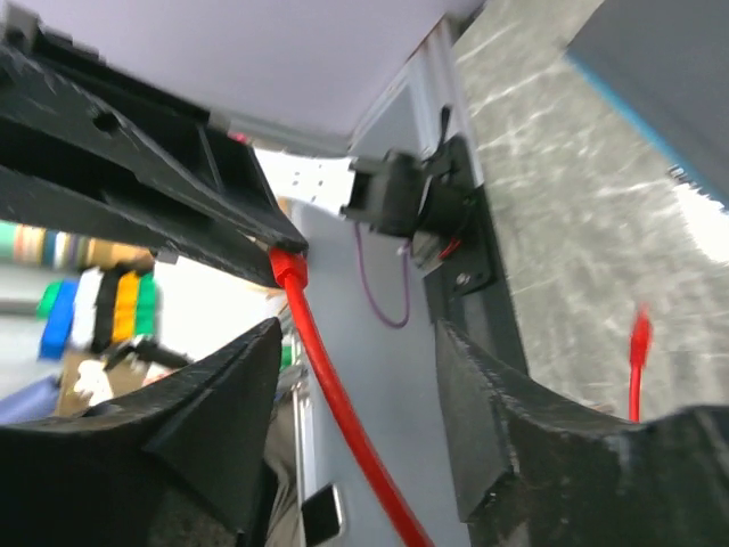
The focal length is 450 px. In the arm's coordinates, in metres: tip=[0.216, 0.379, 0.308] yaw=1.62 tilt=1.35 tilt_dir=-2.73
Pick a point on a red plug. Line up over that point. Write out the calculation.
Red plug: pixel (641, 335)
Spot straight below the gripper: (356, 326)
Gap right in the picture ~ -0.056 m (measured in the arm's xy plane; from this camera angle, the point appears right of the landing spot)
Gap up in the picture ~ 0.024 m (measured in the arm's xy plane; from this camera angle, the point appears below the landing spot)
Picture right, in the arm's axes = (cos(yaw), sin(yaw)) = (cos(1.62), sin(1.62)) = (-0.049, 0.999)
Picture up, in the arm's axes = (-sin(yaw), cos(yaw)) = (-0.999, -0.049)
Move = gap right * picture right + gap up * picture up = -0.056 * (-0.049, 0.999) + 0.024 * (-0.999, -0.049) = (-0.021, -0.057) m
Goal = tip + move = (0.216, 0.379) + (-0.021, -0.057) = (0.195, 0.322) m
Length of the move = sqrt((-0.021)**2 + (-0.057)**2) = 0.061 m
Already lined up (within 0.02 m)? 0.061 >= 0.02, so no
